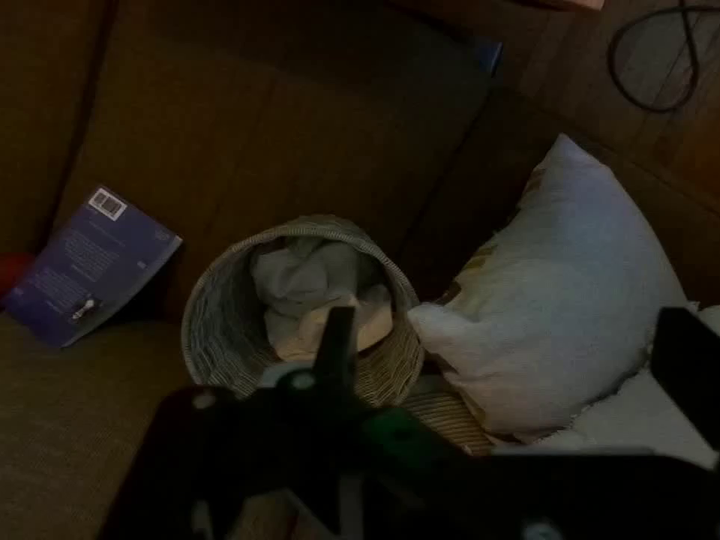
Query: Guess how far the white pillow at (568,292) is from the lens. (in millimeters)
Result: Maybe 633mm.
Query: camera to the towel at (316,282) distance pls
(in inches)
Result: Somewhere near 31.0in.
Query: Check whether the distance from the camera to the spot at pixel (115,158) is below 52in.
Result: Yes.
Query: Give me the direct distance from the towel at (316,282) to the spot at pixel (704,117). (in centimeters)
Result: Looks like 107.8cm.
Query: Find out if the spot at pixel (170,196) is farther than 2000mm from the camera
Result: No.
